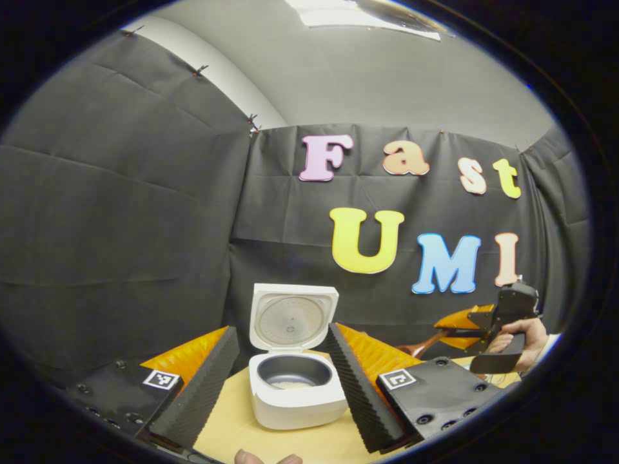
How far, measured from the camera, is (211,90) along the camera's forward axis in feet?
2.671

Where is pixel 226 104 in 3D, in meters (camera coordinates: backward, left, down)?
(-0.970, 0.478, -0.913)

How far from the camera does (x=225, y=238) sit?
3.434ft

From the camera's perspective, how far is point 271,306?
54.9cm

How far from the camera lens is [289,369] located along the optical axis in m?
0.549

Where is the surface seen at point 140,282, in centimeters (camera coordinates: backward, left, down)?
(-53.6, 60.2, 21.0)

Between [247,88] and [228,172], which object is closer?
[228,172]

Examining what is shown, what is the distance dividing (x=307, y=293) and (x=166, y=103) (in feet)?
3.400

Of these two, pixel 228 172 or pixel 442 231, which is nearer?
pixel 442 231

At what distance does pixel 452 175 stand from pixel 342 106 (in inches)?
92.55

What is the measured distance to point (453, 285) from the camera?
81.6 cm

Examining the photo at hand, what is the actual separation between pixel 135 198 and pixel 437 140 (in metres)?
1.554

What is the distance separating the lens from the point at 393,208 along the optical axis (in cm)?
97.6

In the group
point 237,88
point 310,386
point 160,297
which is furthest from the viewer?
point 237,88

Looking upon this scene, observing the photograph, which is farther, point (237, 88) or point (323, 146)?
point (237, 88)

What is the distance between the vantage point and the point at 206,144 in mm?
866

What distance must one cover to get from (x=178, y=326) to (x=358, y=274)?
2.881ft

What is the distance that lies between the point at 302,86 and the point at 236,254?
2.676 metres

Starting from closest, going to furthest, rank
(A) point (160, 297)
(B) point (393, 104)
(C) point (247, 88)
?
1. (A) point (160, 297)
2. (C) point (247, 88)
3. (B) point (393, 104)

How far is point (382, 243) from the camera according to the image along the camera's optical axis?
3.105 feet

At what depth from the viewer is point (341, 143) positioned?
112.7cm

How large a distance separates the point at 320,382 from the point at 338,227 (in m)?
0.774

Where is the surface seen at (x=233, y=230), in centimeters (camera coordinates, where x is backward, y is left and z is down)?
(-109.8, 42.7, -1.1)
